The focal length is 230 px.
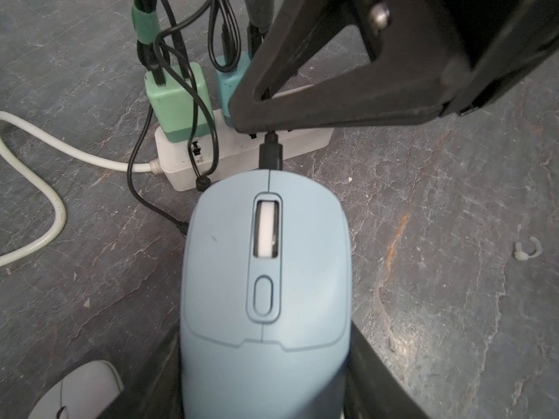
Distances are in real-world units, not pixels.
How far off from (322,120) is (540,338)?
23.4 cm

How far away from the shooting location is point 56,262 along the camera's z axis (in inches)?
6.88

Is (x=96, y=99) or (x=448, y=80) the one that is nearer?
(x=448, y=80)

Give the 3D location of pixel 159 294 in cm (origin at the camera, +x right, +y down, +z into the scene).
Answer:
(-9.2, 6.1, 17.4)

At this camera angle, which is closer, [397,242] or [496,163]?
[397,242]

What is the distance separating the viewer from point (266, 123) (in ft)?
0.303

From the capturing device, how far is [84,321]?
16.3 centimetres

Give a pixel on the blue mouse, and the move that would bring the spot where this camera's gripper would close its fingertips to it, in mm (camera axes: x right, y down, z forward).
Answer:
(265, 289), offset (3, -25, -24)

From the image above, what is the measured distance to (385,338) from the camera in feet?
0.582

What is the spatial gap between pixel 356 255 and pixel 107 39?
1.196 feet

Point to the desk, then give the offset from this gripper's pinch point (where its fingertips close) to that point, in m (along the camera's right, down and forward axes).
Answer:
[450, 254], offset (0.147, -0.014, 0.109)

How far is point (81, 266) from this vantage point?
17.6 centimetres

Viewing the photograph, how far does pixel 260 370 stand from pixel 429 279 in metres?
0.177

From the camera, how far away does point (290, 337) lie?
7.0 cm

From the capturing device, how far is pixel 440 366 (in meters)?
0.174

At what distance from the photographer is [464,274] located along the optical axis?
20.0cm

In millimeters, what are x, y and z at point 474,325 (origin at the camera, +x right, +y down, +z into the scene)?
(143, 80, 186)

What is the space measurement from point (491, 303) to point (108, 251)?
0.994 feet

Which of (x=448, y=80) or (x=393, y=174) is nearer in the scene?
(x=448, y=80)

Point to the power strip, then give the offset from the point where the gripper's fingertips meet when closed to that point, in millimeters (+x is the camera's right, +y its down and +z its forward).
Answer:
[243, 154], offset (-23, -91, 98)
